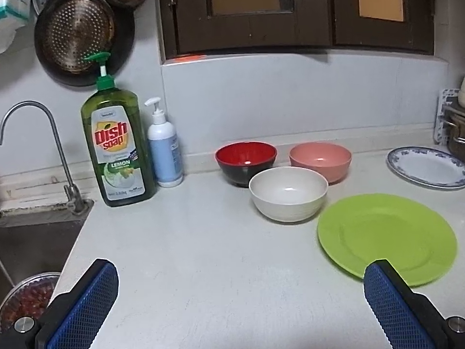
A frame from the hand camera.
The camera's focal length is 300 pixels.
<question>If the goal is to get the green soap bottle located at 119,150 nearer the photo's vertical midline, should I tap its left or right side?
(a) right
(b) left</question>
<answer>b</answer>
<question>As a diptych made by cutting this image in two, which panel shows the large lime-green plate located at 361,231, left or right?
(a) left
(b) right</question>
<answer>b</answer>
